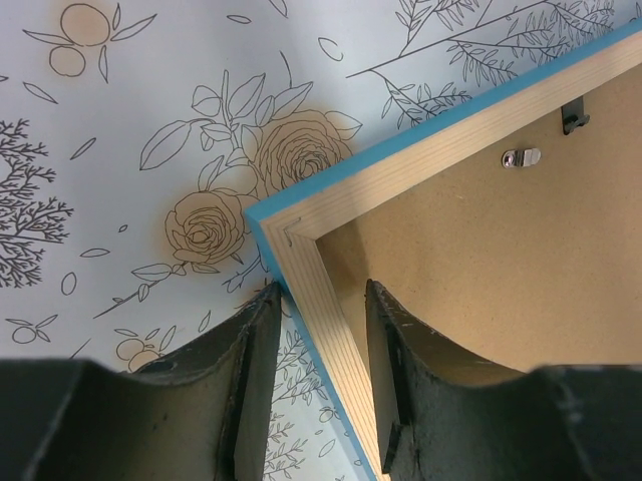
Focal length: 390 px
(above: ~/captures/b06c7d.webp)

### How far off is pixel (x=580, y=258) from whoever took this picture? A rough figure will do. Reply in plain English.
Roughly 0.22 m from the viewpoint.

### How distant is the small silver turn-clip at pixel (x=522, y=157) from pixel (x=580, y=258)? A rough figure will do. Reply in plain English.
It's about 0.09 m.

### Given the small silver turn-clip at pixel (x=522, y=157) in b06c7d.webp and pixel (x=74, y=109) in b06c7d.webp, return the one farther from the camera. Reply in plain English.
The small silver turn-clip at pixel (x=522, y=157) in b06c7d.webp is further.

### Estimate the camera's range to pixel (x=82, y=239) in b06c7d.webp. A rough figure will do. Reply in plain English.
Close to 0.12 m.

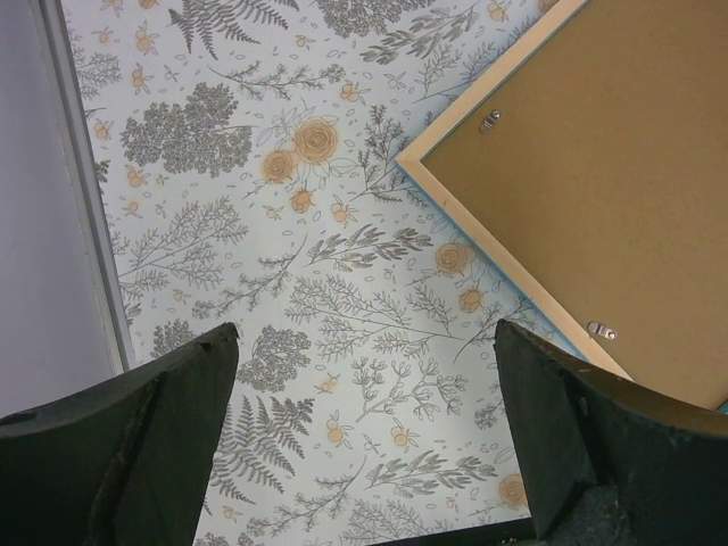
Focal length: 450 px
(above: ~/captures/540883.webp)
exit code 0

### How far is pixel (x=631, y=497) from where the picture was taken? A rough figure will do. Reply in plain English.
It's 0.07 m away.

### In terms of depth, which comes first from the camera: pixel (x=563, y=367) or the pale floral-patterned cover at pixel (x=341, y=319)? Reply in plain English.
Pixel (x=563, y=367) is closest.

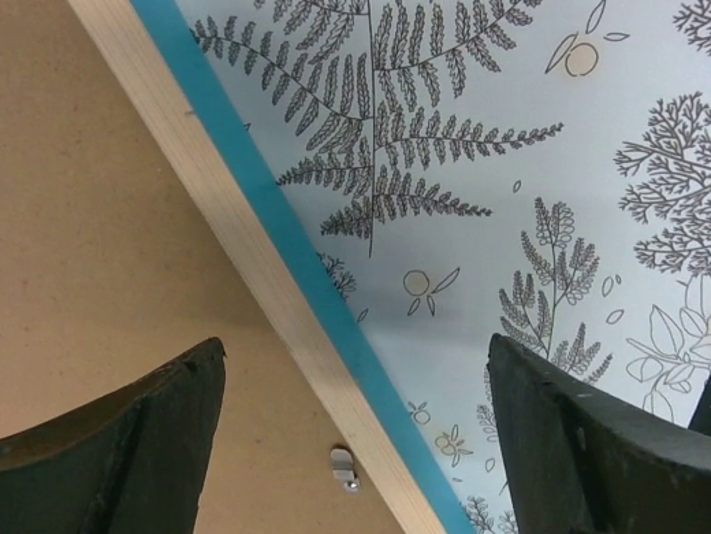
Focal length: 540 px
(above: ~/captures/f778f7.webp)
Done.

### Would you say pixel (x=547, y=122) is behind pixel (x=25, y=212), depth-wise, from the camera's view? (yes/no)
No.

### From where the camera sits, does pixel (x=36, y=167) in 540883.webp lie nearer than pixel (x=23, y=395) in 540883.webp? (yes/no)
No.

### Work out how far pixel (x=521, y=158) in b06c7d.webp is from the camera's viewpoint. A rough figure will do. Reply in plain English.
That's 0.17 m.

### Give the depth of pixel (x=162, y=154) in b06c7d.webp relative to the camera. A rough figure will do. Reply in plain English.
Estimated at 0.12 m.

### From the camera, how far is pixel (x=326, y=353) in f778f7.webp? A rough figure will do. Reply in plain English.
0.17 m, roughly.

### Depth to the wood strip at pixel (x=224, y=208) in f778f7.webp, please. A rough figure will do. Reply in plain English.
0.15 m.

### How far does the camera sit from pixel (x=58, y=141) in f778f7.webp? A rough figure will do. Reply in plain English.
Maybe 0.16 m.

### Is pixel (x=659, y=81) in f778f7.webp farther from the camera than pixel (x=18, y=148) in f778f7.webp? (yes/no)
No.

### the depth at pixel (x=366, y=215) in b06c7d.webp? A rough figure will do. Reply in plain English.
It's about 0.15 m away.

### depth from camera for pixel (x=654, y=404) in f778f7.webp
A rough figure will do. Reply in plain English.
It's roughly 0.16 m from the lens.

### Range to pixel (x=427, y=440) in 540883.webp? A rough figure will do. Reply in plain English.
I'd say 0.38 m.

